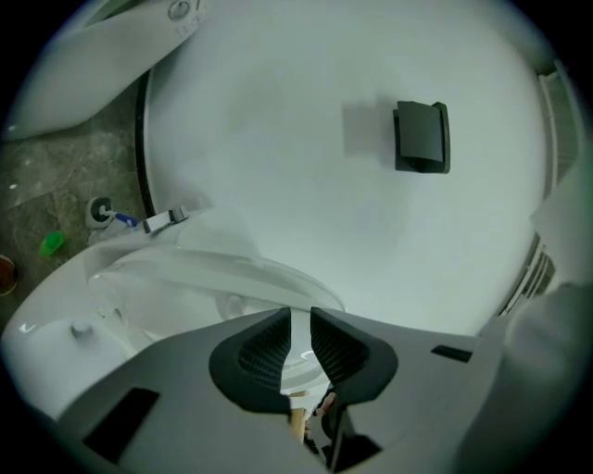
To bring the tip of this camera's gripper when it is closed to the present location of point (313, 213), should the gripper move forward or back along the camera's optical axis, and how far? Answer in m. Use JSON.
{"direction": "forward", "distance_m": 0.290}

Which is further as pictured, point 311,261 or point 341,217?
point 311,261

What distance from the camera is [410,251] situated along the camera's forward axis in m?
0.411

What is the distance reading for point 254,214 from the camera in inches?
16.52

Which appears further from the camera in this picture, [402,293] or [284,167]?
[402,293]

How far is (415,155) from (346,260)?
0.355 m

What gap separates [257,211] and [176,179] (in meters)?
0.354

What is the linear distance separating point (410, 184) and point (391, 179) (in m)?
0.069

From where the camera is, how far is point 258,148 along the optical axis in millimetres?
342

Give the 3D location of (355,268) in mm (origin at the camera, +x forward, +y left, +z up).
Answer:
(459, -196, -100)

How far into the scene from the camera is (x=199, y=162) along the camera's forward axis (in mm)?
367

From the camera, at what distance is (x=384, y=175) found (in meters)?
0.334

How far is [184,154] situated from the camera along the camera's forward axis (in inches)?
14.08

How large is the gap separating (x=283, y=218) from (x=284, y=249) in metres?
0.104

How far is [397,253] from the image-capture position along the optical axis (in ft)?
1.376

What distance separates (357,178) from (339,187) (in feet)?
0.181

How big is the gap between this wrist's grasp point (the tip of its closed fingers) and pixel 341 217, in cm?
33.1

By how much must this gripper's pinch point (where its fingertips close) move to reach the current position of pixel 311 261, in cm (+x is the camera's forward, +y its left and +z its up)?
(35.6, -3.6, -2.2)

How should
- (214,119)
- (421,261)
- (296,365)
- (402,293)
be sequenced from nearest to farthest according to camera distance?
1. (296,365)
2. (214,119)
3. (421,261)
4. (402,293)

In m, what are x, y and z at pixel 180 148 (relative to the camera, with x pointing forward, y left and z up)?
(0.350, 0.417, 0.320)

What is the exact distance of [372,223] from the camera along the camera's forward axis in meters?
0.392

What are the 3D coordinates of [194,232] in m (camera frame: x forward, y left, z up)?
(0.167, 0.145, 0.009)

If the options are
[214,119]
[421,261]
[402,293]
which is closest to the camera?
[214,119]

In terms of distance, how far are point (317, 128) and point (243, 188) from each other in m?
0.269

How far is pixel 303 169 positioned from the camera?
0.356 metres

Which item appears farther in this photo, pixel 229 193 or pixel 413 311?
pixel 413 311

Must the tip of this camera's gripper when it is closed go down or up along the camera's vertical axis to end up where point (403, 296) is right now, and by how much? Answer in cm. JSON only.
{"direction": "down", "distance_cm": 19.4}
